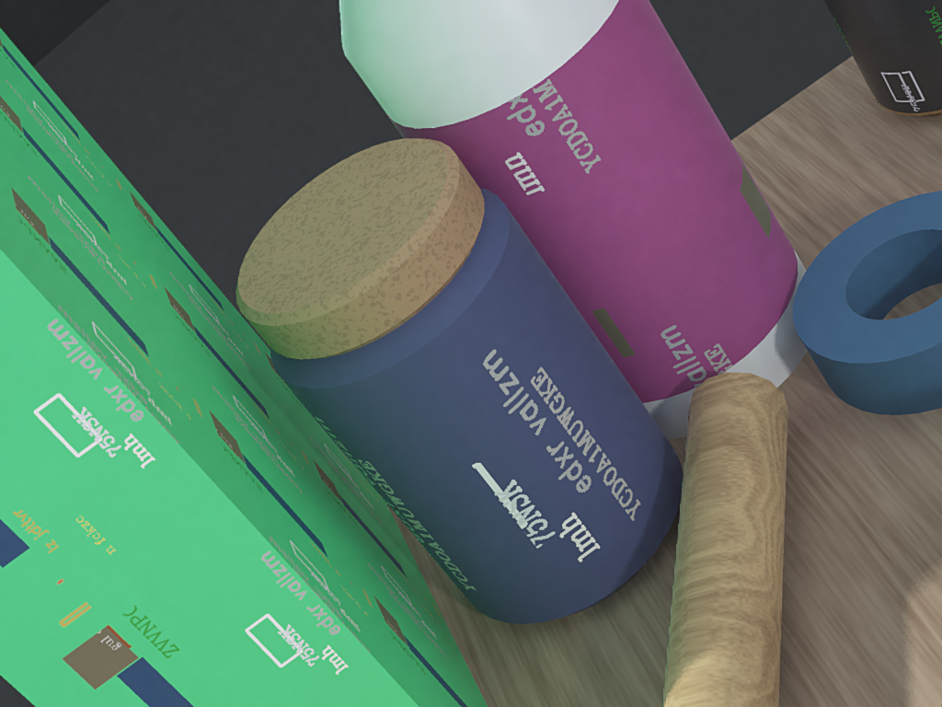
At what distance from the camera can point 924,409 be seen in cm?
43.5

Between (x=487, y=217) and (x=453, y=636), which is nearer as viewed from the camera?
(x=487, y=217)

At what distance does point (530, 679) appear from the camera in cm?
44.3

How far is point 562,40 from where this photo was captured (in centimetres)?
40.9

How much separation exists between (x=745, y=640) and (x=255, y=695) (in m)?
0.109

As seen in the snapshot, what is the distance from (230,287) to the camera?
2.099 metres

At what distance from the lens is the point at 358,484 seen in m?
0.498

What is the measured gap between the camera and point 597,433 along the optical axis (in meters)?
0.426

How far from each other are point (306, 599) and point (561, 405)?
0.329 feet

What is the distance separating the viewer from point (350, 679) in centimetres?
35.0

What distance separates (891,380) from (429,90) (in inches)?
5.20

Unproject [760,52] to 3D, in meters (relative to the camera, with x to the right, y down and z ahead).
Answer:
(0.299, -0.311, 1.834)

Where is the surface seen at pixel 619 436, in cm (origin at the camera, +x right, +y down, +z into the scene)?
(3.6, 2.0, 43.2)

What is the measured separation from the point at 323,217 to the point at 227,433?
0.238 feet

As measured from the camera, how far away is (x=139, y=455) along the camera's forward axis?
31.4 centimetres

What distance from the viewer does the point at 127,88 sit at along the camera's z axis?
278.2 centimetres

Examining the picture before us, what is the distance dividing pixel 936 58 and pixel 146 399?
0.279m

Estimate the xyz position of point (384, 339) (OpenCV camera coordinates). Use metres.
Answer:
(-0.019, -0.003, 0.396)

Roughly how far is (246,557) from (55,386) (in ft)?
0.168
